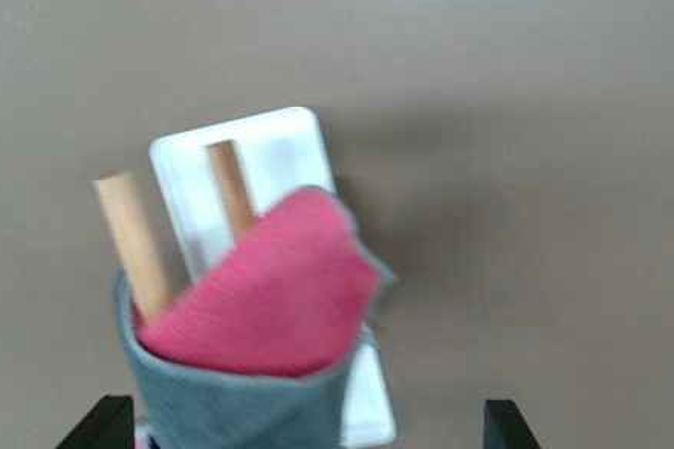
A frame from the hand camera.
Query: Sideways move to line up with the fabric located at <240, 382>, please. Measure in centimetres. Number only. Use signs: + is left.
Result: +3.7
Query: Looking at the image, is the white tray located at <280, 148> situated on the gripper's left or right?
Result: left
Query: Quick check: fingertips to the white tray, along the approach axis, how far in centimetres? Number only.
Result: 20.7
Query: What's the range from the camera to the fabric located at <240, 382> in centimetres? Number only.
Result: 25.8
